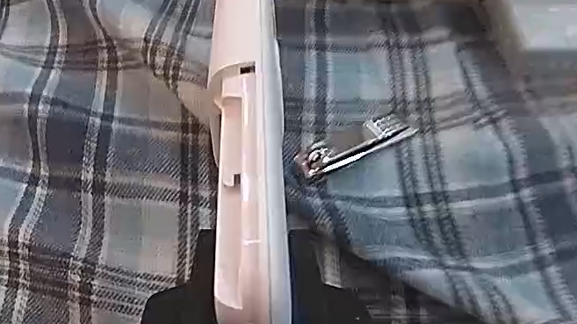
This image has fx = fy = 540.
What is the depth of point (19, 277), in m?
0.163
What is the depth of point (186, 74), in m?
0.195
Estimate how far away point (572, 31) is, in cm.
20.7
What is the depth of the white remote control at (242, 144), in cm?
11.3
